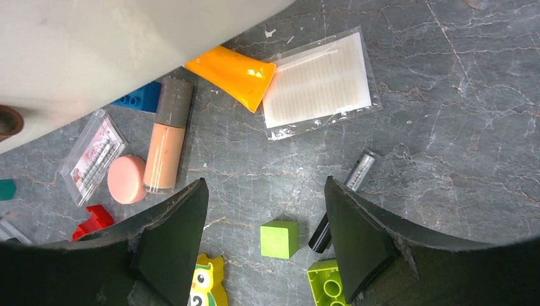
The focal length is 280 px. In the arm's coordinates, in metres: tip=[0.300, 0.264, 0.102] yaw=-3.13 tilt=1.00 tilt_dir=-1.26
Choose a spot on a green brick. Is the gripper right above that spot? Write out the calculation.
Green brick: at (325, 287)
Going straight down, the gripper lands at: (313, 178)
Error right in the picture ~ 0.014 m
Error up in the picture ~ -0.081 m
Picture right, in the arm's axes = (cos(yaw), sin(yaw)) = (cos(-3.13), sin(-3.13)) = (-1.000, -0.012)
Picture up, in the arm's axes = (-sin(yaw), cos(yaw)) = (0.012, -1.000)
Move = error right * picture right + error up * picture up = 0.014 * (-1.000, -0.012) + (-0.081) * (0.012, -1.000) = (-0.015, 0.081) m
Goal = tip + move = (0.300, 0.264) + (-0.015, 0.081) = (0.285, 0.345) m
Distance to move = sqrt((-0.015)**2 + 0.081**2) = 0.082 m
Lined up (within 0.02 m)? 0.082 >= 0.02, so no
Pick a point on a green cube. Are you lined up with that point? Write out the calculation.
Green cube: at (279, 239)
Going straight down, the gripper lands at: (313, 178)
Error right in the picture ~ -0.022 m
Error up in the picture ~ -0.048 m
Picture right, in the arm's axes = (cos(yaw), sin(yaw)) = (cos(-3.13), sin(-3.13)) = (-1.000, -0.012)
Picture up, in the arm's axes = (-sin(yaw), cos(yaw)) = (0.012, -1.000)
Move = error right * picture right + error up * picture up = -0.022 * (-1.000, -0.012) + (-0.048) * (0.012, -1.000) = (0.021, 0.048) m
Goal = tip + move = (0.300, 0.264) + (0.021, 0.048) = (0.321, 0.312) m
Distance to move = sqrt(0.021**2 + 0.048**2) = 0.052 m
Lined up (within 0.02 m)? 0.052 >= 0.02, so no
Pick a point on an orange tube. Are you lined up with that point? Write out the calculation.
Orange tube: at (233, 73)
Going straight down, the gripper lands at: (313, 178)
Error right in the picture ~ -0.068 m
Error up in the picture ~ 0.095 m
Picture right, in the arm's axes = (cos(yaw), sin(yaw)) = (cos(-3.13), sin(-3.13)) = (-1.000, -0.012)
Picture up, in the arm's axes = (-sin(yaw), cos(yaw)) = (0.012, -1.000)
Move = error right * picture right + error up * picture up = -0.068 * (-1.000, -0.012) + 0.095 * (0.012, -1.000) = (0.069, -0.094) m
Goal = tip + move = (0.300, 0.264) + (0.069, -0.094) = (0.369, 0.170) m
Distance to move = sqrt(0.069**2 + (-0.094)**2) = 0.117 m
Lined up (within 0.02 m)? 0.117 >= 0.02, so no
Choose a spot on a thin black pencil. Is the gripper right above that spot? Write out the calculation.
Thin black pencil: at (321, 236)
Going straight down, the gripper lands at: (313, 178)
Error right in the picture ~ 0.009 m
Error up in the picture ~ -0.046 m
Picture right, in the arm's axes = (cos(yaw), sin(yaw)) = (cos(-3.13), sin(-3.13)) = (-1.000, -0.012)
Picture up, in the arm's axes = (-sin(yaw), cos(yaw)) = (0.012, -1.000)
Move = error right * picture right + error up * picture up = 0.009 * (-1.000, -0.012) + (-0.046) * (0.012, -1.000) = (-0.010, 0.046) m
Goal = tip + move = (0.300, 0.264) + (-0.010, 0.046) = (0.290, 0.310) m
Distance to move = sqrt((-0.010)**2 + 0.046**2) = 0.047 m
Lined up (within 0.02 m)? 0.047 >= 0.02, so no
